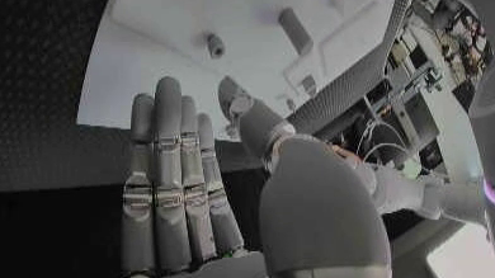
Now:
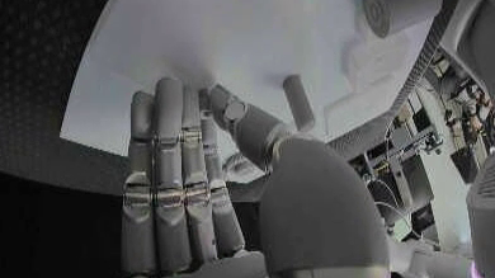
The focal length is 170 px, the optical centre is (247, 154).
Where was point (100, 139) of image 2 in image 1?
[116, 112]
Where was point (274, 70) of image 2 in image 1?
[268, 8]
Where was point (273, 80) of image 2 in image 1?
[269, 19]
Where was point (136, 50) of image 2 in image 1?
[150, 6]
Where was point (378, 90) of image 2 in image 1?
[367, 20]
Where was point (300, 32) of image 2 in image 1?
out of view
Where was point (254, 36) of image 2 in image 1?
out of view
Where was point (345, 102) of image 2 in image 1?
[338, 34]
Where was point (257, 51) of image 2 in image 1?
out of view
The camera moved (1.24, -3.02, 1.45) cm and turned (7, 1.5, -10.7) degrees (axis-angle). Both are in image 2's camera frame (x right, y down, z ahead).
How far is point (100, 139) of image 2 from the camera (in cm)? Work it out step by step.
Match in image 1: (116, 112)
Lens distortion: too large to triangulate
Depth ≈ 13.1 cm
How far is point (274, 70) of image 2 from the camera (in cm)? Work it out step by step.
Match in image 1: (268, 8)
Lens distortion: too large to triangulate
Depth ≈ 13.2 cm
